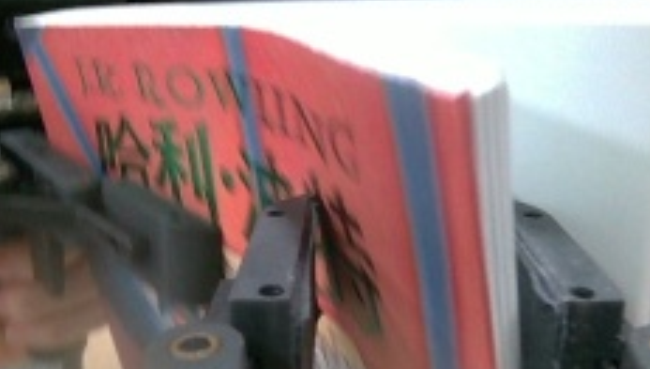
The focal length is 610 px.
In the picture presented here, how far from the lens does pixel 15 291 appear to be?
0.213 m

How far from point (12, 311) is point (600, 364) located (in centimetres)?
20.4

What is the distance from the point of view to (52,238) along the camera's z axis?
0.182m

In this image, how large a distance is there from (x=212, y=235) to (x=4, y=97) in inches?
4.07

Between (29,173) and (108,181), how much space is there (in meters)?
0.029

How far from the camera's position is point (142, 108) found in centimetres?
15.0

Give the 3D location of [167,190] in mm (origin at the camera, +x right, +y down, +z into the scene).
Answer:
(-39, 2, 154)

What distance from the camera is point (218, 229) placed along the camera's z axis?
0.145 metres

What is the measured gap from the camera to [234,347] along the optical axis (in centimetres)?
6.7

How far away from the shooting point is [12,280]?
0.211m

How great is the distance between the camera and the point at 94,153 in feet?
0.580

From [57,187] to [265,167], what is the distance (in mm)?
67

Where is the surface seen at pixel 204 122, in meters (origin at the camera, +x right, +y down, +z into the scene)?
(-0.026, -0.013, 0.135)

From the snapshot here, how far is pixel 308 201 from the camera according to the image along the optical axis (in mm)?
113

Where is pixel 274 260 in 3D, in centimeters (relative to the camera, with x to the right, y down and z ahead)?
(-0.6, 1.0, 7.9)

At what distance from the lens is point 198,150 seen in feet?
0.459

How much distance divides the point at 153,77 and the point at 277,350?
89 millimetres
